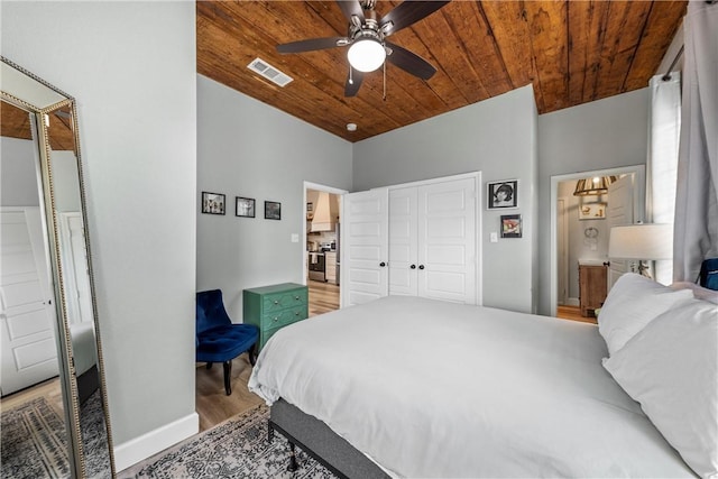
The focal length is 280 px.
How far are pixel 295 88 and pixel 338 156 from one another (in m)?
1.47

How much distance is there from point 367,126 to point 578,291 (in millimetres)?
4511

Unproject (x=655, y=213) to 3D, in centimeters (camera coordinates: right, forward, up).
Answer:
(236, 225, 20)

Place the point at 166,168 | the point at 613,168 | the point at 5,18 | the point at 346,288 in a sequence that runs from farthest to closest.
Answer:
the point at 346,288, the point at 613,168, the point at 166,168, the point at 5,18

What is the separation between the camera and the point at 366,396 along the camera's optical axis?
1058 mm

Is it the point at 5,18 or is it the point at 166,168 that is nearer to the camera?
the point at 5,18

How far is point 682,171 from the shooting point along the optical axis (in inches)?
64.1

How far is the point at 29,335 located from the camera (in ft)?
3.55

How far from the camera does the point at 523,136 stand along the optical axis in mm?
3023

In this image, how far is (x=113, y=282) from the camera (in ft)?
4.81

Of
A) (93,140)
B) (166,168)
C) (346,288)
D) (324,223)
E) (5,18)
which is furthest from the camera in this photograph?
(324,223)

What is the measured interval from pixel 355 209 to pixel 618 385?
3.70 metres

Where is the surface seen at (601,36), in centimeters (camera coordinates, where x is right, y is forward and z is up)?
(189, 221, 158)

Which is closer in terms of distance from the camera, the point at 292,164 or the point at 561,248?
the point at 292,164

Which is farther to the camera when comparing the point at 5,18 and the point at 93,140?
the point at 93,140

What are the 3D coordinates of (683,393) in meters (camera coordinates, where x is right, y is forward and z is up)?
(0.80, 0.70, -0.38)

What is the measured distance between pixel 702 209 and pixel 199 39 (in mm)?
3477

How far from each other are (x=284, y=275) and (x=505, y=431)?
3.06 metres

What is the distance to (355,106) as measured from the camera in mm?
3361

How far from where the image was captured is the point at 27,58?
1.17 m

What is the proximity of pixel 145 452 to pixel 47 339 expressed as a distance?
0.90 m

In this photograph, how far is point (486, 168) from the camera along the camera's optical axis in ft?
10.8

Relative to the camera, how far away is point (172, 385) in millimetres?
1707
